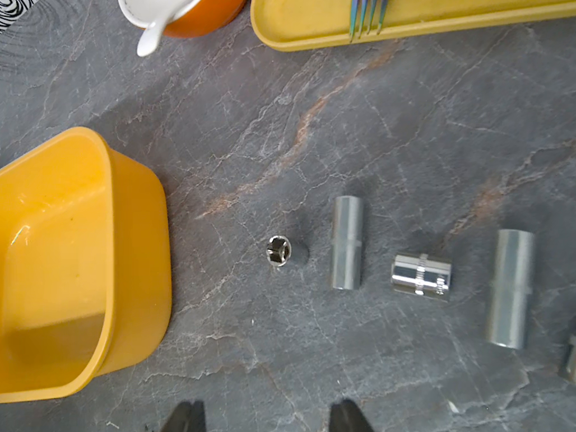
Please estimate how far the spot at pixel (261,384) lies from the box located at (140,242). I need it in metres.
approximately 0.113 metres
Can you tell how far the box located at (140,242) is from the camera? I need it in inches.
approximately 9.5 inches
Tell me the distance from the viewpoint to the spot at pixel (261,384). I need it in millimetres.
approximately 231 millimetres
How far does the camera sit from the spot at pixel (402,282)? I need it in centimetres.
approximately 18.8 centimetres
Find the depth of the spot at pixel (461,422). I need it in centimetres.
approximately 18.3 centimetres
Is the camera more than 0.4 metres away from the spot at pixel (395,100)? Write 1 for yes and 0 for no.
0
